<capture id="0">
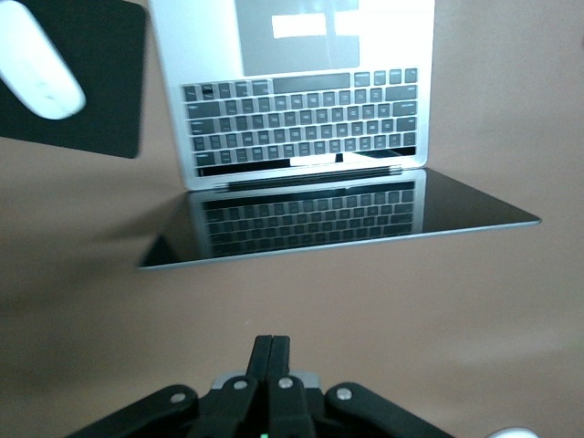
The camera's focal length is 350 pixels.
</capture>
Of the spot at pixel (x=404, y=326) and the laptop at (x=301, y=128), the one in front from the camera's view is the laptop at (x=301, y=128).
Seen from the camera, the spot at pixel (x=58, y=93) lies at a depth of 36.4 cm.
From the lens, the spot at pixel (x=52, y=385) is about 50.3 cm away.
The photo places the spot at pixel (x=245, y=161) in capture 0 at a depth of 42.3 cm.
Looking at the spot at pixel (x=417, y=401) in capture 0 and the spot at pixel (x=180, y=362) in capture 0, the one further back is the spot at pixel (x=417, y=401) in capture 0.
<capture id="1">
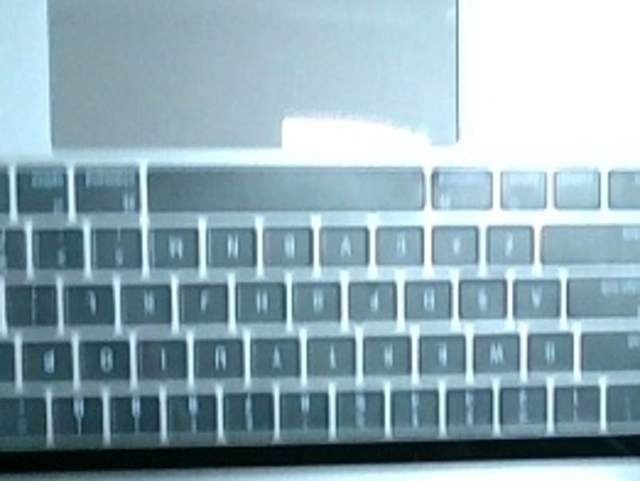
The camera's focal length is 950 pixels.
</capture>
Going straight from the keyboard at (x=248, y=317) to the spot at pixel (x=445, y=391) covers 7.1 cm.
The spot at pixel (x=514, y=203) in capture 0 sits 49.2 cm from the camera.
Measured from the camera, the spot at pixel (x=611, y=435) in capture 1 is 32.6 cm away.
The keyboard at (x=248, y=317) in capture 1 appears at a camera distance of 31.5 cm.
